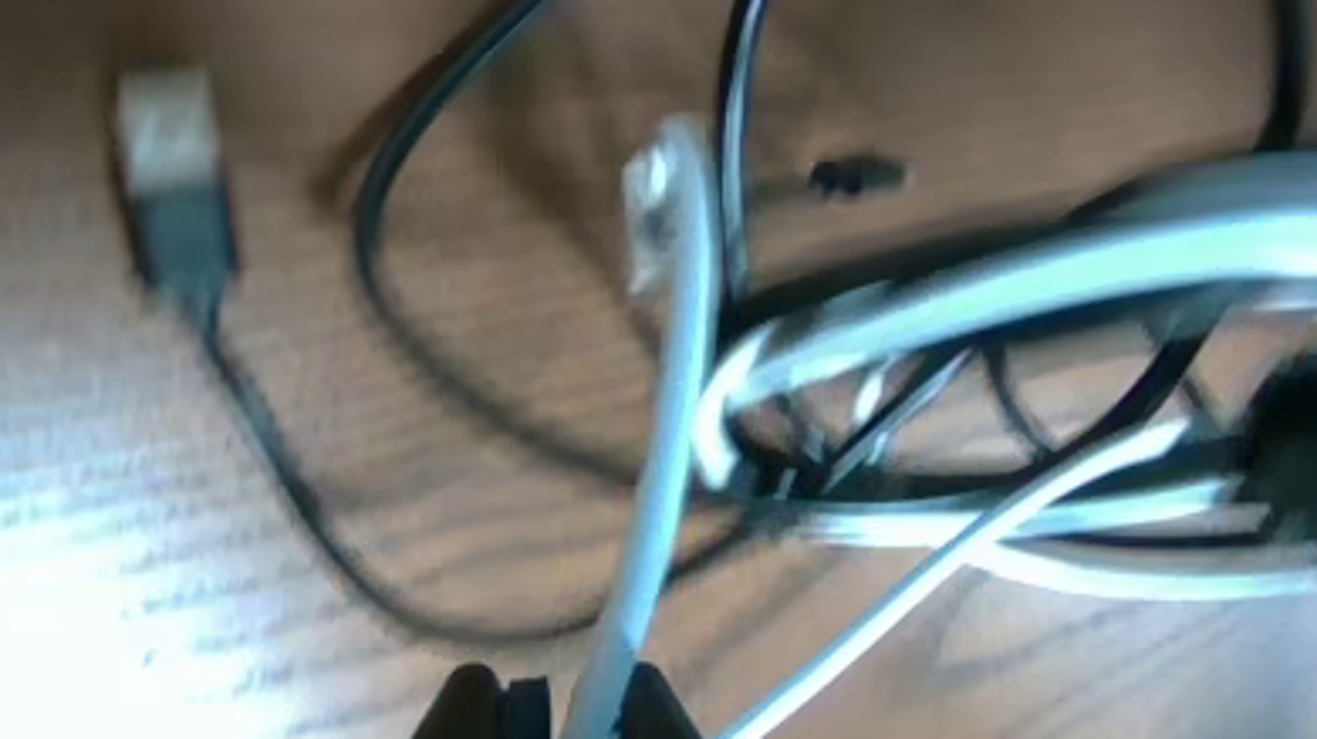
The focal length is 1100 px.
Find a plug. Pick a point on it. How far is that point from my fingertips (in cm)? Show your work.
Where the fingertips would meet: pixel (547, 727), depth ~ 9.5 cm
Plug: pixel (180, 217), depth ~ 15.6 cm
Ahead = object depth - fingertip depth = 15.6 - 9.5 = 6.1 cm
Right of the fingertips ~ -5.3 cm
Down from the fingertips ~ -5.1 cm
Straight-line distance = sqrt(ahead**2 + right**2 + down**2) = sqrt(6.1**2 + (-5.3)**2 + (-5.1)**2) = 9.6 cm
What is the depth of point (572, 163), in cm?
19.1
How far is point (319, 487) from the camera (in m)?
0.175
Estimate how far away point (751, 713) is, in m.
0.240
